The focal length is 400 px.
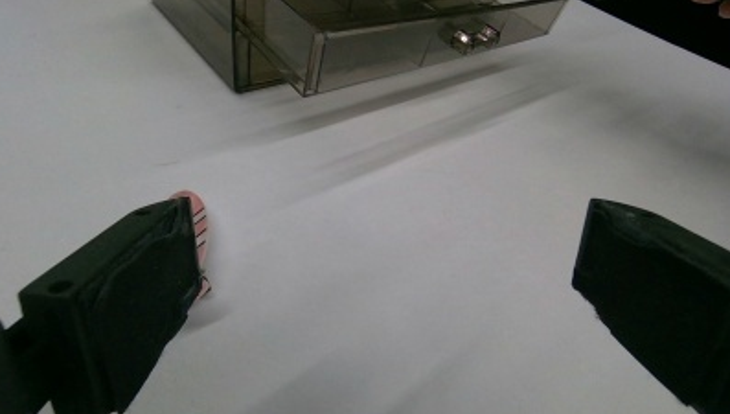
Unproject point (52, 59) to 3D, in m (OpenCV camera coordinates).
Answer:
(-0.170, -0.080, 0.212)

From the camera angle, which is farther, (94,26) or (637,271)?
(94,26)

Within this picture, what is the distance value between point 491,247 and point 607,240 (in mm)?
104

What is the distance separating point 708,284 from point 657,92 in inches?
15.61

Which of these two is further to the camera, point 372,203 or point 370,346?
point 372,203

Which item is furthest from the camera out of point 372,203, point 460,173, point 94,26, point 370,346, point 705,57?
point 705,57

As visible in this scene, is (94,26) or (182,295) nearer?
(182,295)

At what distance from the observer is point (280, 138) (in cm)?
20.5

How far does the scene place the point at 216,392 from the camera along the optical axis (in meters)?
0.116

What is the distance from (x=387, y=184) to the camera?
0.199 m

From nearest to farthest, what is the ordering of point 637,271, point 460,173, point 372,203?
point 637,271 → point 372,203 → point 460,173

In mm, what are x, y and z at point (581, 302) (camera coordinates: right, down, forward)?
(95, 42, 175)

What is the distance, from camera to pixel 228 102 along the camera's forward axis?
0.718 ft

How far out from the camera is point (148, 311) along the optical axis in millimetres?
72

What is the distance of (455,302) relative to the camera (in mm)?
159

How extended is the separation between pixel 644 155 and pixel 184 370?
313mm

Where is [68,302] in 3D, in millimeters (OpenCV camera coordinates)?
(-40, 13, 53)

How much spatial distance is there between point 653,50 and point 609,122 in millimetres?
241

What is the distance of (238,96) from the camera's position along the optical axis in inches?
8.84

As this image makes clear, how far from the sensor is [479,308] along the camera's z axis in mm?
160

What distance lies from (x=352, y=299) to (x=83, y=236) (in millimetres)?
100

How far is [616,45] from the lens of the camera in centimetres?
44.8

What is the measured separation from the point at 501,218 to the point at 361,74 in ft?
0.325
